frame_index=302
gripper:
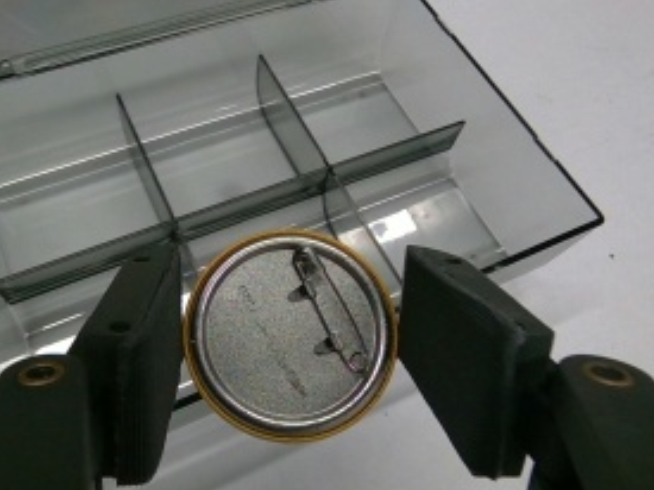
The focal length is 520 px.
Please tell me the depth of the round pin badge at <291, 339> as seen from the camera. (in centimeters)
Depth: 9.8 cm.
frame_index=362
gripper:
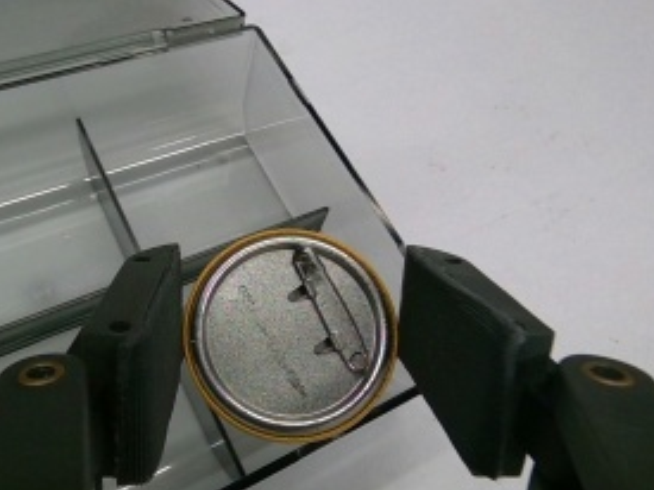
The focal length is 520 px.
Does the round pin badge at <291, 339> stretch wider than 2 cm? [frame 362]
Yes.
